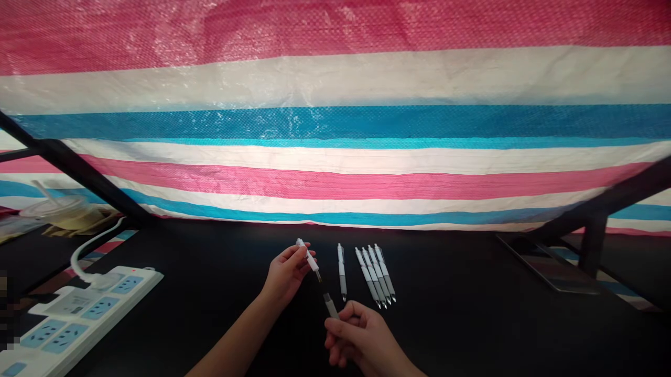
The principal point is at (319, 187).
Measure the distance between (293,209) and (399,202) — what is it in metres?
0.210

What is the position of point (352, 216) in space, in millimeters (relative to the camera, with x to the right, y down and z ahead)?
(73, 85, 365)

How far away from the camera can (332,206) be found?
0.327 metres

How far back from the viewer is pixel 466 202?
0.316 meters

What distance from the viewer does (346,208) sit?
336 mm

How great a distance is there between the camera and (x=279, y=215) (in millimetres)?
372

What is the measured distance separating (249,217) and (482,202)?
0.493m

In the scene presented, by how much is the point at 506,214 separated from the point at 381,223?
278mm

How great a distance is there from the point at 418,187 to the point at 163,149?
0.478 metres

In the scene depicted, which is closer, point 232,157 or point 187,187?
point 232,157

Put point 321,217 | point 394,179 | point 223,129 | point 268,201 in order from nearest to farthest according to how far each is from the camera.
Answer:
point 223,129 → point 394,179 → point 268,201 → point 321,217

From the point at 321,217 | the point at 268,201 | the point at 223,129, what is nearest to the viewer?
the point at 223,129

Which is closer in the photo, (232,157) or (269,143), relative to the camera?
(269,143)

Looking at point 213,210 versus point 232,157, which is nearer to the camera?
point 232,157

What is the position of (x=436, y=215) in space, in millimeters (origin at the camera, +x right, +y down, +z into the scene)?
(257, 81, 362)

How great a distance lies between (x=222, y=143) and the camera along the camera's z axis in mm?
266

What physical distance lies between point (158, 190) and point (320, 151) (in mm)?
384

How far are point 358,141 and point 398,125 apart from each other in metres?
0.053

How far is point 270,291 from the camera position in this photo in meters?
0.265

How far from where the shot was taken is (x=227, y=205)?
0.348 metres

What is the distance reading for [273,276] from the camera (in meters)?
0.280

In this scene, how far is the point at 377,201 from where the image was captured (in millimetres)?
314

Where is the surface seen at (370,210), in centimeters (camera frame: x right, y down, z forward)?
(10.6, 6.0, 33.8)
